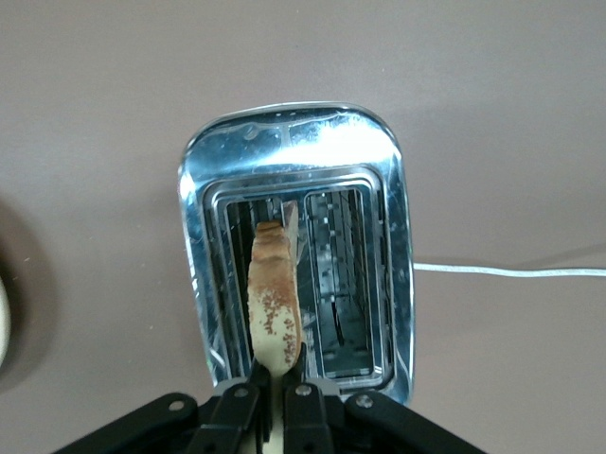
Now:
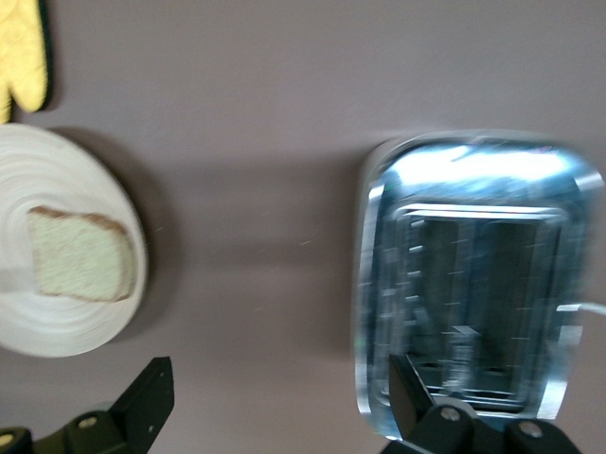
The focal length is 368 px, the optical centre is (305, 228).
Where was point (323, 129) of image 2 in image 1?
[181, 130]
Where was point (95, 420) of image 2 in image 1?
on the gripper
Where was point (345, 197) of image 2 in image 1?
hidden
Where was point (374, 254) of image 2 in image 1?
[193, 248]
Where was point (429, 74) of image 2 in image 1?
[276, 60]
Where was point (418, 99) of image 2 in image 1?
[270, 87]
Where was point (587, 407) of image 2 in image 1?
[494, 367]
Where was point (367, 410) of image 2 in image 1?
hidden
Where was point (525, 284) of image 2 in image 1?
[362, 255]
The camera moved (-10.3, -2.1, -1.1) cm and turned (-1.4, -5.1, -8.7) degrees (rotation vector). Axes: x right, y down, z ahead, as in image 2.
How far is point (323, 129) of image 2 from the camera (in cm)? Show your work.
Same point in image 1: (181, 130)
Lens distortion: small
Corrected for the turn = (181, 130) rotated by (1.4, 5.1, 8.7) degrees = (232, 108)
Disparity in x = 232 - 323 = -91 px
Pixels from centre = 232 - 305 = -73 px
Depth = (focal length × move right - pixels from centre × move ahead) / disparity = (368 × (-10.3) - (-73) × (-1.1)) / (-91) = (-3790.4 - 80.3) / (-91) = -3870.7 / (-91) = 42.5 cm
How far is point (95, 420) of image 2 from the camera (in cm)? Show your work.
Same point in image 1: it moves with the camera, so can't triangulate
Estimated depth ≈ 10.4 cm
